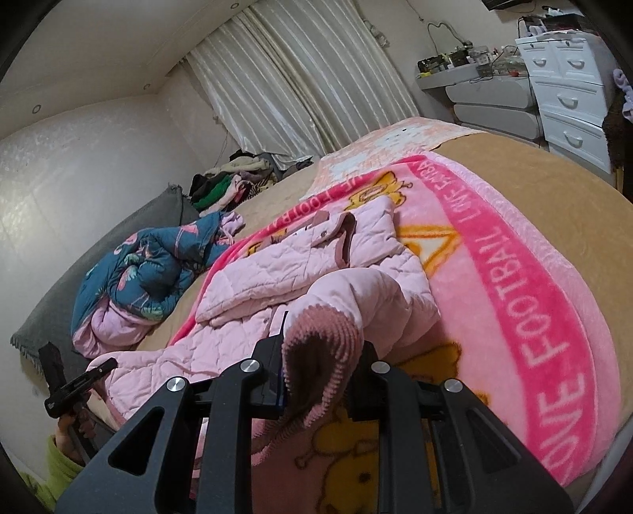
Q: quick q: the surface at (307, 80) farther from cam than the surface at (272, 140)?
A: nope
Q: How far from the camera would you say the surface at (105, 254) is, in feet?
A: 4.3 feet
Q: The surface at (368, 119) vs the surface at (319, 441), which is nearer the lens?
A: the surface at (319, 441)
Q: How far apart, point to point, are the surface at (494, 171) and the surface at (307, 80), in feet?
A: 8.5 feet
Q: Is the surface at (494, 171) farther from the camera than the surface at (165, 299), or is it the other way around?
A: the surface at (165, 299)
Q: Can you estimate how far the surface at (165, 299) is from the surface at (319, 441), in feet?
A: 3.4 feet
